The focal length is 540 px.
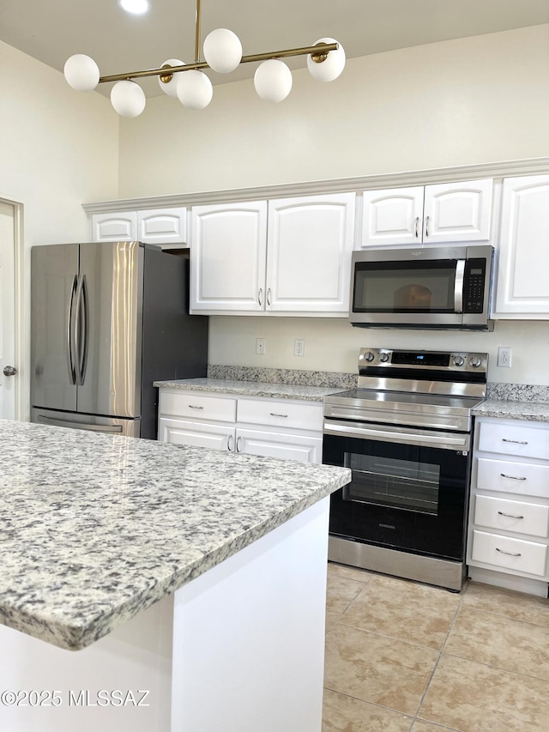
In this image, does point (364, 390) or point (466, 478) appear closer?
point (466, 478)

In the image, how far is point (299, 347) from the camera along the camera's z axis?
3568mm

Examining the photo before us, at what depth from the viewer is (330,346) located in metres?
3.47

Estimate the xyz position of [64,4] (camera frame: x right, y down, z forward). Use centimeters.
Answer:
(-111, -191, 288)

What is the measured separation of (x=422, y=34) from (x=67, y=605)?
3.41m

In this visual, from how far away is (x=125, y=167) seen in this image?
164 inches

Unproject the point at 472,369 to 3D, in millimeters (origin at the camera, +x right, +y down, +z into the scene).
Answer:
(1091, 19, 3006)

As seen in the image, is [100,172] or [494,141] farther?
[100,172]

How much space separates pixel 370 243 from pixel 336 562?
5.68ft

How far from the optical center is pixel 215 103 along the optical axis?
12.4ft

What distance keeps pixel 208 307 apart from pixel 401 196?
53.5 inches

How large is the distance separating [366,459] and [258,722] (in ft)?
6.05

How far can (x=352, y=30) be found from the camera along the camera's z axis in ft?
9.95

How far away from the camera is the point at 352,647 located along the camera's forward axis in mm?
2119

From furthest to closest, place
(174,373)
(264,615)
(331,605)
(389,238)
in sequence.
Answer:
(174,373)
(389,238)
(331,605)
(264,615)

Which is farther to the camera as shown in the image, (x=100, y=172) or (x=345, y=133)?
(x=100, y=172)

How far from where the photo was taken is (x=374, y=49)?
3.23 m

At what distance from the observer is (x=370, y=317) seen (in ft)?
9.80

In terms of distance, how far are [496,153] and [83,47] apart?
2.52m

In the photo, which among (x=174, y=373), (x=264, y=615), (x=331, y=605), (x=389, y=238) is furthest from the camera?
(x=174, y=373)

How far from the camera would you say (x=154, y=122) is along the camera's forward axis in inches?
159

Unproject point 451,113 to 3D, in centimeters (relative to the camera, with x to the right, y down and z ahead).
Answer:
(102, -145, 313)

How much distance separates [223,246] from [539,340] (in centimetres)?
190
